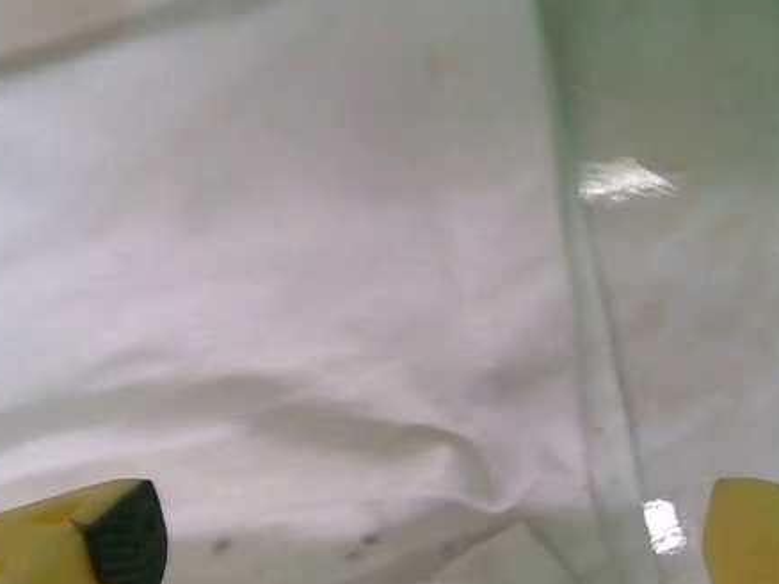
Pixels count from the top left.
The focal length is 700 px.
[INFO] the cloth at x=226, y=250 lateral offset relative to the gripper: left 4 cm
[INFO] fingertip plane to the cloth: 7 cm
